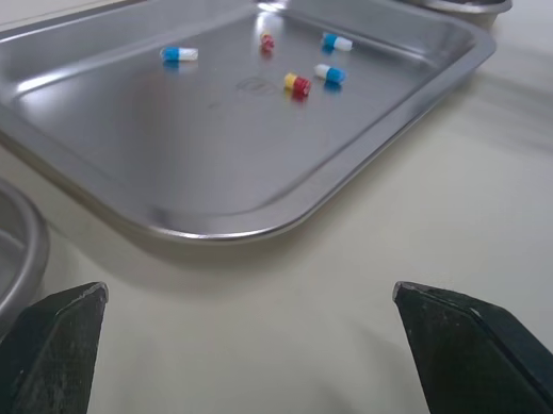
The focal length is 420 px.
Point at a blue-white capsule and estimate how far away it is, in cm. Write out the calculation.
Position in the image: (171, 53)
Edges: (161, 54), (197, 54)
Apparent size = 197 - 161 = 36 px
Real size ~ 2.3 cm
Depth = focal length * real size / apparent size = 420 * 2.3 / 36 = 26.8 cm
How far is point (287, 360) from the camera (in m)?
0.12
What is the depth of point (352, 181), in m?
0.19
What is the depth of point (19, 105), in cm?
21.6
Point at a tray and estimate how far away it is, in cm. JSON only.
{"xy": [93, 77], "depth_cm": 24.3}
